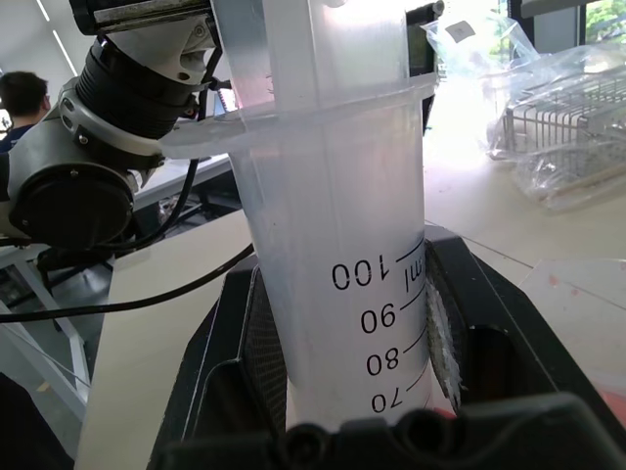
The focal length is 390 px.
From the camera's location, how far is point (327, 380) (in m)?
0.079

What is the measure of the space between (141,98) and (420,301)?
7.53 inches

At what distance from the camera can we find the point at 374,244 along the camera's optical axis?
6.9cm

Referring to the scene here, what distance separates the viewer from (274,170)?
65 mm

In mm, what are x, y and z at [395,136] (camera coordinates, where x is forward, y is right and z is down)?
(68, 15, -17)

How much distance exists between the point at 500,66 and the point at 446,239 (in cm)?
55.6

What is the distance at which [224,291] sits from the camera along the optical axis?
0.076 m

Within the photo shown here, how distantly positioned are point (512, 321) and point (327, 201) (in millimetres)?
36

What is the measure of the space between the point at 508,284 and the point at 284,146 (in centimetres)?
4.5

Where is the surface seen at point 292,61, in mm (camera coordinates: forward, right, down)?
(63, -2, -28)

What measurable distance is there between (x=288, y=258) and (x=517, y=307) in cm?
4.0

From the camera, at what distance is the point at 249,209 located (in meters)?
0.072

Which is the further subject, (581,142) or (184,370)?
(581,142)

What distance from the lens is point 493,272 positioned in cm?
6.9

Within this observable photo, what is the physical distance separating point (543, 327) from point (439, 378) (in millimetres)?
26

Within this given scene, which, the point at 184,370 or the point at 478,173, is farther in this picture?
the point at 478,173

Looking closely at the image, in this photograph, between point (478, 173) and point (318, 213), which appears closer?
point (318, 213)

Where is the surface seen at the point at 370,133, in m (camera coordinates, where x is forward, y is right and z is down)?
(0.065, 0.010, -0.016)

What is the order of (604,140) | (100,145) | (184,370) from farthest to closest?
(604,140)
(100,145)
(184,370)

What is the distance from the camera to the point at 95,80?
205 mm

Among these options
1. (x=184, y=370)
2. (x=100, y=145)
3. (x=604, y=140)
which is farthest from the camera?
(x=604, y=140)

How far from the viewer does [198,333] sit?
0.221ft

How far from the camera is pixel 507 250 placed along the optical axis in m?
0.349
